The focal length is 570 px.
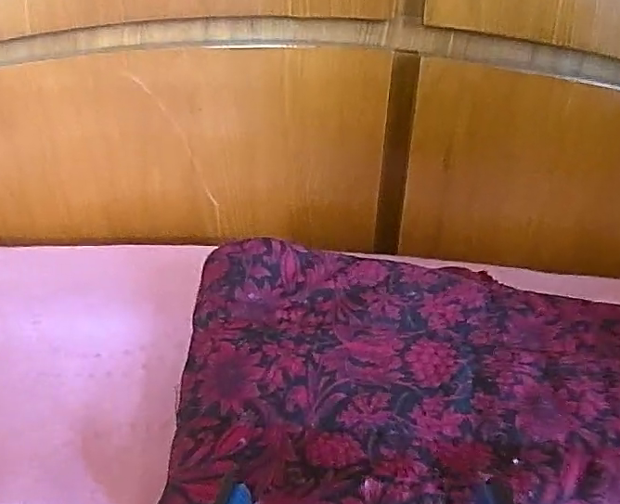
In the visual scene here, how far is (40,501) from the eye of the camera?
20.9cm

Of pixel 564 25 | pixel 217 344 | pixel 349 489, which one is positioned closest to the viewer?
pixel 349 489

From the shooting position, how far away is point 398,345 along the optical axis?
212mm

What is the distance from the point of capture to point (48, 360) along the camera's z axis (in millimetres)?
290

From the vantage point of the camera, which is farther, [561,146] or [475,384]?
[561,146]

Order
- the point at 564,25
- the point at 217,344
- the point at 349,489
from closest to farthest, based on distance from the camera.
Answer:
the point at 349,489 → the point at 217,344 → the point at 564,25

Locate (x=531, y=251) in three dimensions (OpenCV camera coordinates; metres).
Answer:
(0.182, -0.005, 0.451)

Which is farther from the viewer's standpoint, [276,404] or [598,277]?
[598,277]

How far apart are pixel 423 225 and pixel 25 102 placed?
1.100 feet

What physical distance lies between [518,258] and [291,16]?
0.862 ft

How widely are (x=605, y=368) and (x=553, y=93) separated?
25.8 cm

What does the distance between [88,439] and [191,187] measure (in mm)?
240

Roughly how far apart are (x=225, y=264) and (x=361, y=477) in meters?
0.126

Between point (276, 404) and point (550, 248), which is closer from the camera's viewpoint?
point (276, 404)

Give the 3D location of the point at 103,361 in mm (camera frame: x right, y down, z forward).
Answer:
(-111, 55, 289)

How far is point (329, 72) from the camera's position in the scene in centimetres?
39.3

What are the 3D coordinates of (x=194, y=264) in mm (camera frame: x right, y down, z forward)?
(-78, 7, 384)

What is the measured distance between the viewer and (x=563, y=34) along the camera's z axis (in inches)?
14.27

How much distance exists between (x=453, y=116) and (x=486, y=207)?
80mm

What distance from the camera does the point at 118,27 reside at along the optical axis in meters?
0.384

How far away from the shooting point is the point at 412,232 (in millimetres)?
450

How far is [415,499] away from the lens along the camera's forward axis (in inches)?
6.12

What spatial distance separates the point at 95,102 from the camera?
0.411m
